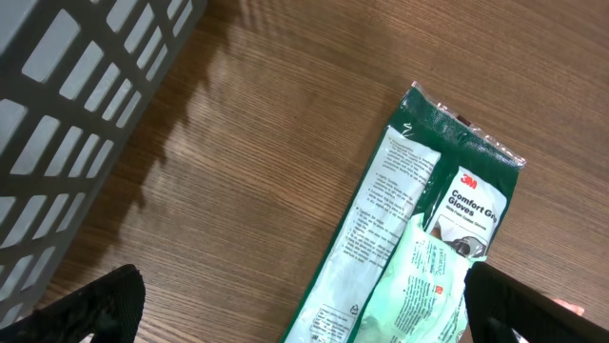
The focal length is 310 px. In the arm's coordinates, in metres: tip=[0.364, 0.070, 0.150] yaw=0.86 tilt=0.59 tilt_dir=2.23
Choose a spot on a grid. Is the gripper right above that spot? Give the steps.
Grid: at (89, 50)
Spot straight below the gripper: (277, 237)
Gap right in the picture ≈ -0.090 m
Gap up in the picture ≈ 0.090 m
Picture right, in the arm's axes = (cos(yaw), sin(yaw)) = (cos(0.86), sin(0.86)) = (0.652, 0.758)
Picture up, in the arm's axes = (-sin(yaw), cos(yaw)) = (-0.758, 0.652)
Move = gap right · picture right + gap up · picture up = -0.090 · (0.652, 0.758) + 0.090 · (-0.758, 0.652) = (-0.127, -0.010) m
New position = tip + move = (0.364, 0.070) + (-0.127, -0.010) = (0.237, 0.060) m
Length of the move = √((-0.127)² + (-0.010)²) = 0.127 m
Lined up (within 0.02 m)? 0.127 ≥ 0.02, so no
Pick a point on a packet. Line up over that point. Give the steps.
Packet: at (441, 174)
Spot straight below the gripper: (277, 237)
Gap right in the picture ≈ 0.139 m
Gap up in the picture ≈ 0.054 m
Picture right, in the arm's axes = (cos(yaw), sin(yaw)) = (cos(0.86), sin(0.86)) = (0.652, 0.758)
Picture up, in the arm's axes = (-sin(yaw), cos(yaw)) = (-0.758, 0.652)
Move = gap right · picture right + gap up · picture up = 0.139 · (0.652, 0.758) + 0.054 · (-0.758, 0.652) = (0.050, 0.141) m
New position = tip + move = (0.364, 0.070) + (0.050, 0.141) = (0.414, 0.211) m
Length of the move = √(0.050² + 0.141²) = 0.150 m
Lined up already (within 0.02 m)? 0.150 ≥ 0.02, so no
